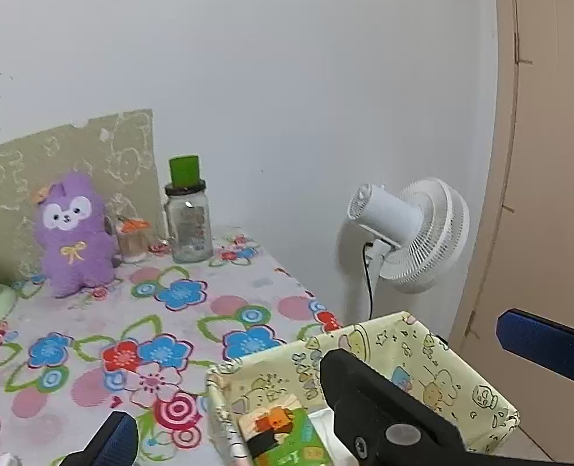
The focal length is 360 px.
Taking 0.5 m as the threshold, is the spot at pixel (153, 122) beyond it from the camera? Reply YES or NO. YES
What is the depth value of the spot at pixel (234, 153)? 0.741 m, roughly.
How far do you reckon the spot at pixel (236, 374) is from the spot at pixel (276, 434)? Around 0.055 m.
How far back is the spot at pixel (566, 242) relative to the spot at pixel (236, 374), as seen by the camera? 0.586 m.
